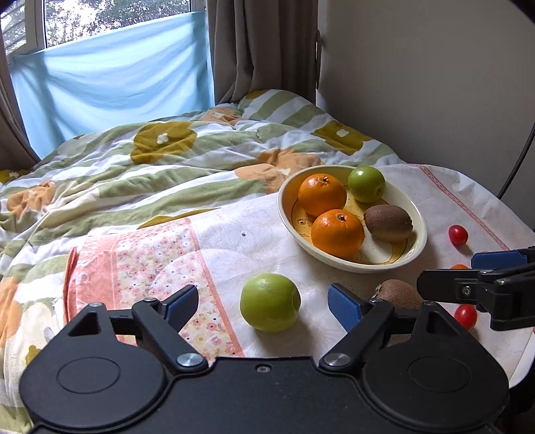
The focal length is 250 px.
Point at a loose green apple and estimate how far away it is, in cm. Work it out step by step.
Pixel: (270, 302)
Edges: (240, 297), (299, 308)
Size in the image = √((299 − 240)² + (308 − 297)²) = 60 px
Physical size ≈ 5.2 cm
Distance from the camera = focal length × physical size / size in the image = 250 × 5.2 / 60 = 21.7 cm
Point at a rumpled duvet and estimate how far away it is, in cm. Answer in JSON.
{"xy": [140, 157], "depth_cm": 78.6}
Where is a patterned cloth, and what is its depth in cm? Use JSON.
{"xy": [214, 247], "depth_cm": 29.8}
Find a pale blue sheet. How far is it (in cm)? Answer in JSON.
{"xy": [110, 90], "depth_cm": 102.5}
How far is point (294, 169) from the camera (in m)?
0.737
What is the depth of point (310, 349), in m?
0.209
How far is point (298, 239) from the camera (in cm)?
26.0
